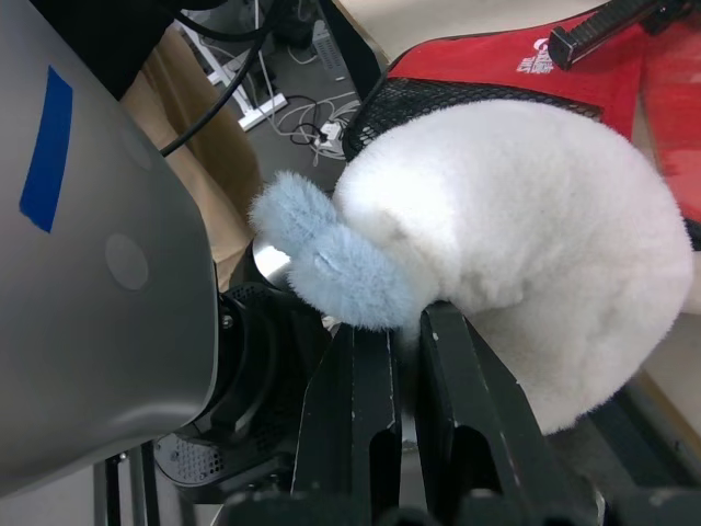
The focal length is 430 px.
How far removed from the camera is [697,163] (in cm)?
17.8

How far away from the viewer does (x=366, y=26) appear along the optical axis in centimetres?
33.5

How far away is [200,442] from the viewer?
0.228 metres

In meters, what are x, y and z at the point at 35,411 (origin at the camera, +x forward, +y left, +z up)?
(0.119, 0.086, -0.041)

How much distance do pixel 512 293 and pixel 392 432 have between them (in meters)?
0.045

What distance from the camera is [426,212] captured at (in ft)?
0.273

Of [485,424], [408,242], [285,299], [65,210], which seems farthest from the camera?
[285,299]

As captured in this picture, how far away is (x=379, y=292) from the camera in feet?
0.242

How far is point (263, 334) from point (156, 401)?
9.3 centimetres

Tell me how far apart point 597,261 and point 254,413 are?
184mm

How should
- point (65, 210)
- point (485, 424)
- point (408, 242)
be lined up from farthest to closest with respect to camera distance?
point (65, 210)
point (408, 242)
point (485, 424)

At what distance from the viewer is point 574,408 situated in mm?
100

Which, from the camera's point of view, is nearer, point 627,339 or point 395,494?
point 395,494

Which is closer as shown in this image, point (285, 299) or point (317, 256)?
point (317, 256)

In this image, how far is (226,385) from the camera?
8.36 inches

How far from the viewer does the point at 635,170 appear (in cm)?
9.2

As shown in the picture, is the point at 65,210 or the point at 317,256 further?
the point at 65,210

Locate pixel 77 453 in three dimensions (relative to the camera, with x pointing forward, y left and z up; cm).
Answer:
(13.4, 8.4, -6.0)

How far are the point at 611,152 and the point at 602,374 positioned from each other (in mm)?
50

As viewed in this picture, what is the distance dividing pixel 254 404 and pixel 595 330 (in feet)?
0.572

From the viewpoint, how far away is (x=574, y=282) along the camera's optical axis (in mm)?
93

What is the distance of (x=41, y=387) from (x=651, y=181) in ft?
0.535

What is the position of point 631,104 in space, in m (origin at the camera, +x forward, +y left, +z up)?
(0.199, -0.134, 0.074)
